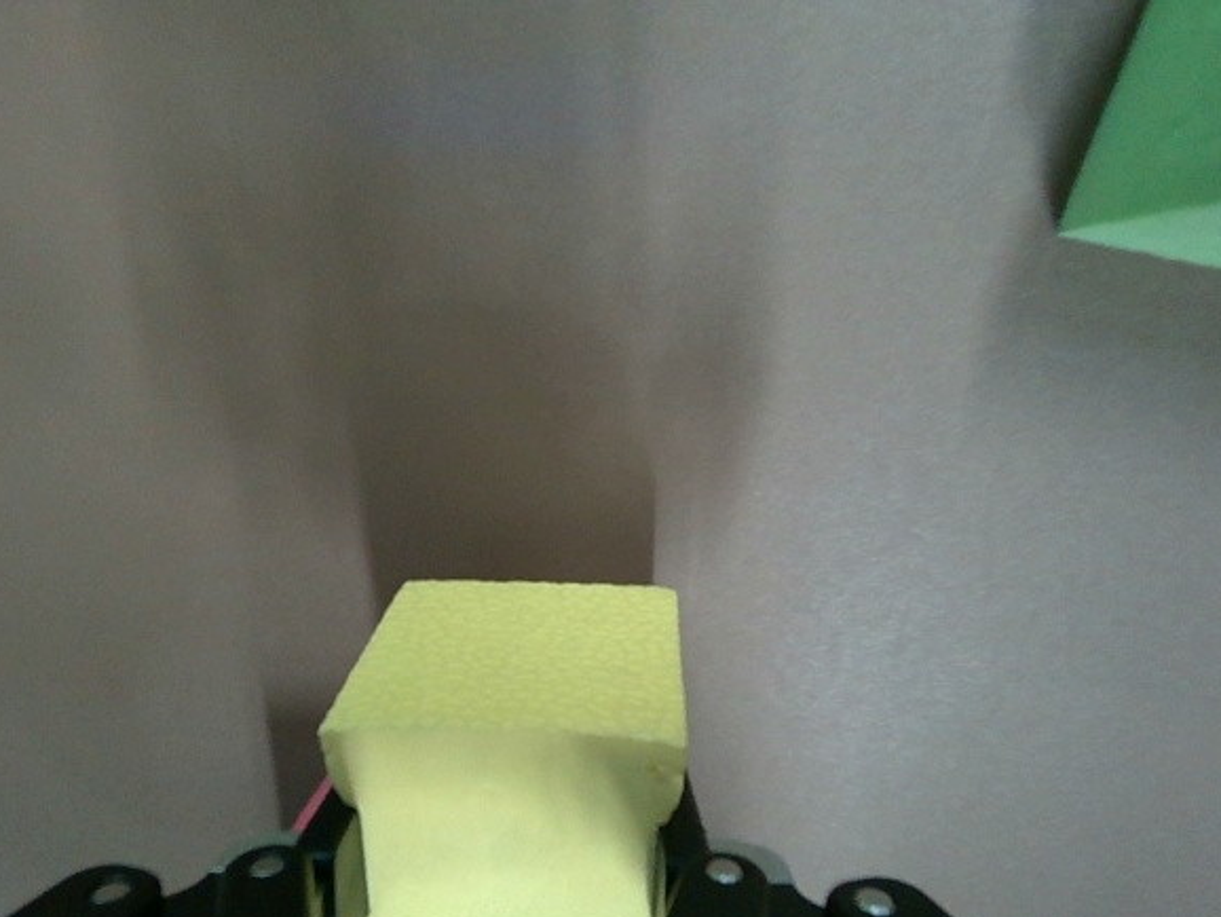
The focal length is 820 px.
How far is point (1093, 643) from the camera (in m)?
0.186
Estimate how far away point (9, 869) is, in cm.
26.2
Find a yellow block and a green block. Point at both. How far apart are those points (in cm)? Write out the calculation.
Yellow block: at (503, 734), depth ≈ 12.8 cm
Green block: at (1156, 191), depth ≈ 12.7 cm
Difference in the image plane ≈ 13.3 cm
Depth difference = 12.8 − 12.7 = 0.1 cm
Total distance = √(difference in the image plane² + depth difference²) = √(13.3² + 0.1²) = 13.3 cm
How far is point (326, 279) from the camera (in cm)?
18.7
